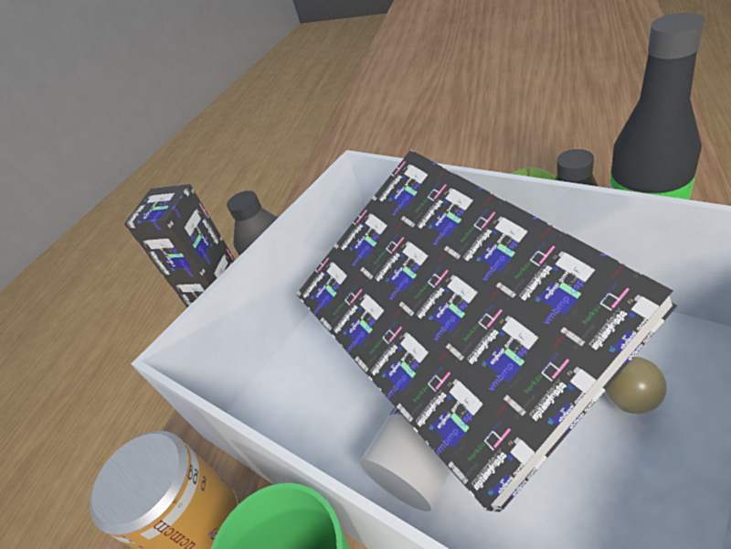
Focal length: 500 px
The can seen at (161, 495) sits 12.0 in from the camera.
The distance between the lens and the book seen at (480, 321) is 12.5 in.
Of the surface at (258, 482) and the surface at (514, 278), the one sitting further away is the surface at (258, 482).
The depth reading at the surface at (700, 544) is 12.5 in.
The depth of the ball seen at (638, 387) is 14.2 in.
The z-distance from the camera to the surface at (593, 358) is 10.7 in.
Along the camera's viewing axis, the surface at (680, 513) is 13.1 in out.
